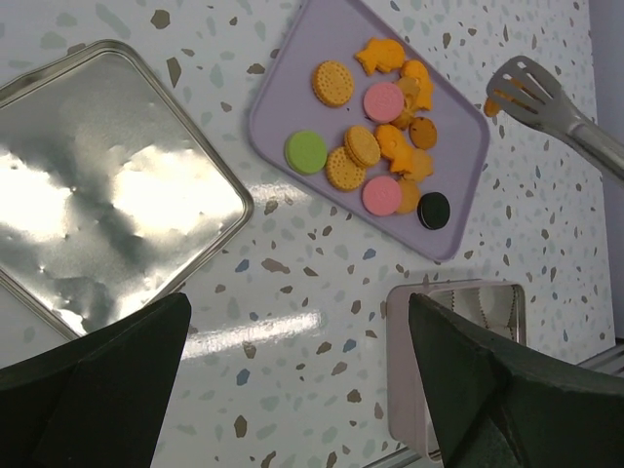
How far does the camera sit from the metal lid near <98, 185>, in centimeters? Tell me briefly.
Estimated at 30.0 cm.
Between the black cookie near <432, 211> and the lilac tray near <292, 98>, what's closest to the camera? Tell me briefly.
The lilac tray is closest.
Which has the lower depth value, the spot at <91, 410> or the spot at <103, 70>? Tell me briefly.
The spot at <91, 410> is closest.
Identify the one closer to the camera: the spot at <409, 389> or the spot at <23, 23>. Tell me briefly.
Should be the spot at <23, 23>.
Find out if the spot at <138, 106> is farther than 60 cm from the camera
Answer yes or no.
no
